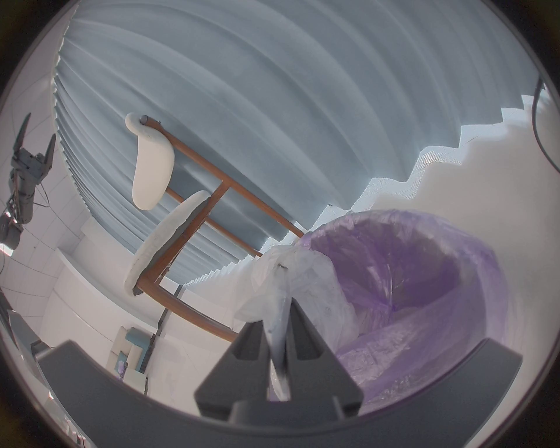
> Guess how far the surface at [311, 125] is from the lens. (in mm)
approximately 369 mm
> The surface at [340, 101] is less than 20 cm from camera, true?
no
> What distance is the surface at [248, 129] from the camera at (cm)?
approximately 44 cm
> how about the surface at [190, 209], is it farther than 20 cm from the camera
yes
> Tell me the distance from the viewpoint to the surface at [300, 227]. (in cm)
approximately 62 cm
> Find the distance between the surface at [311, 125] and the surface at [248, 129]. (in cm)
approximately 21 cm
